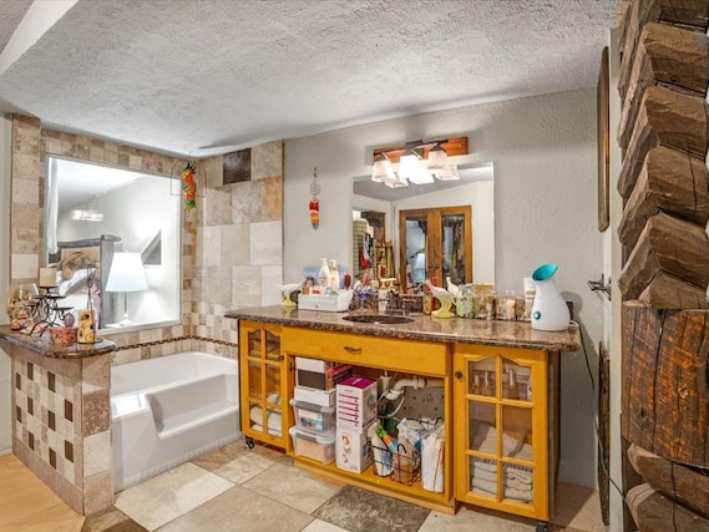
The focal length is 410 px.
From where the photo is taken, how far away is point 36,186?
258 cm

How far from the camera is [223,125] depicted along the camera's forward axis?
2733mm

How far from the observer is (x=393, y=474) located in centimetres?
202

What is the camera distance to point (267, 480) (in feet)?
7.15

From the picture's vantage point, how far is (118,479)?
2055 millimetres

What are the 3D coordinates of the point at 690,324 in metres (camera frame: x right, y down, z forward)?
(0.50, 0.09, 0.63)

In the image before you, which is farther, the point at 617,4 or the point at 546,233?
the point at 546,233

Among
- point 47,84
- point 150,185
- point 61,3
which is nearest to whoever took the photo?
point 61,3

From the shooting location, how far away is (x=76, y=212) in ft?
9.79

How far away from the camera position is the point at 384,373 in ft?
7.90

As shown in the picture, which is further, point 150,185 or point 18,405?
point 150,185

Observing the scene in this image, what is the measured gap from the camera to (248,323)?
8.28ft

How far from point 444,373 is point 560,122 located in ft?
4.82

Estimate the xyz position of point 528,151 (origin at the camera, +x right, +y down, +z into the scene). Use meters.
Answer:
(0.96, -0.63, 2.28)

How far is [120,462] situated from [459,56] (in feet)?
8.55

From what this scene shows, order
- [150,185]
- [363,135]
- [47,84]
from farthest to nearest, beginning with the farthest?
[150,185] → [363,135] → [47,84]

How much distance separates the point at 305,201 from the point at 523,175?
1491 mm

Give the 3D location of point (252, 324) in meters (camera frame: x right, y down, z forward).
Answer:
(-0.64, 0.36, 2.50)

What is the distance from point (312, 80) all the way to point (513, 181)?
123 cm

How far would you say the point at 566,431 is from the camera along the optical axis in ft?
7.26

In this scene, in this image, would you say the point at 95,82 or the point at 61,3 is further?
the point at 95,82

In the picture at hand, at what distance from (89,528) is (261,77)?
2250mm

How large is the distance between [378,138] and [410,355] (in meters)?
1.50
